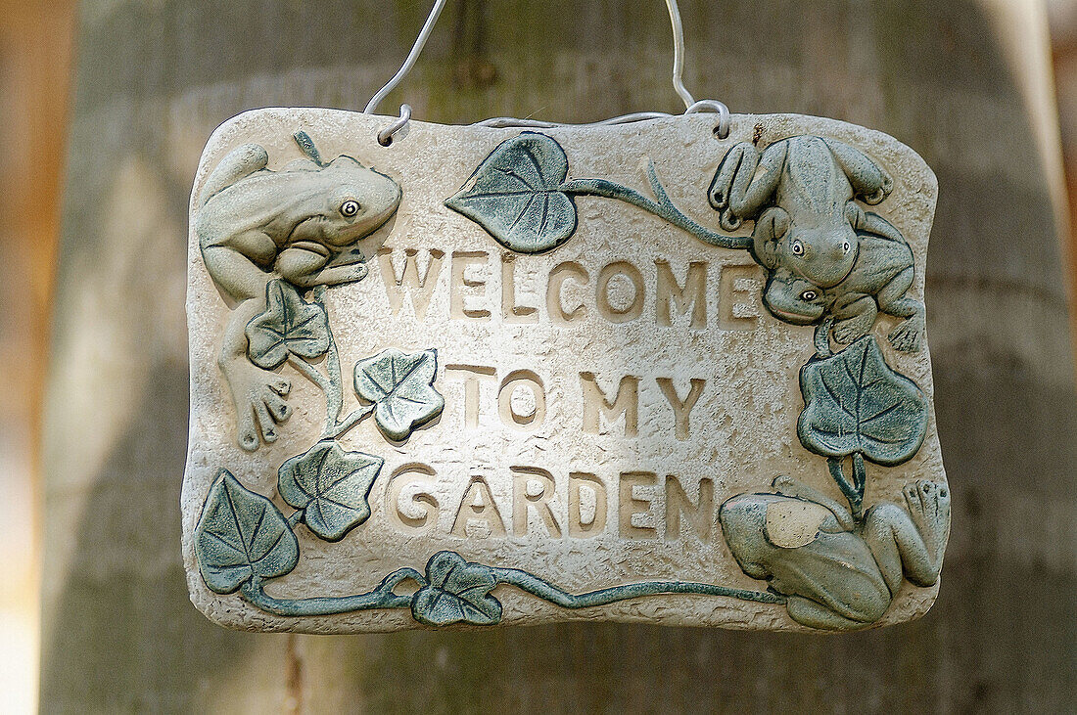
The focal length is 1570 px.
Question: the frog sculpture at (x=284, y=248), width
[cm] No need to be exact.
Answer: About 5 centimeters

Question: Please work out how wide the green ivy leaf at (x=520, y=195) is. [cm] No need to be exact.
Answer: About 3 centimeters

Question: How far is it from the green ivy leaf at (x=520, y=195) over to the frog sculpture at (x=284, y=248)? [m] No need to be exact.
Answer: About 0.06 meters

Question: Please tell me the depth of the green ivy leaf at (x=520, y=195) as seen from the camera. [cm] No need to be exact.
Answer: About 42 centimeters

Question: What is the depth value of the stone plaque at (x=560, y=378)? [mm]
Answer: About 415 millimeters

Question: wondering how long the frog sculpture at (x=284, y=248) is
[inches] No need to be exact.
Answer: About 3 inches

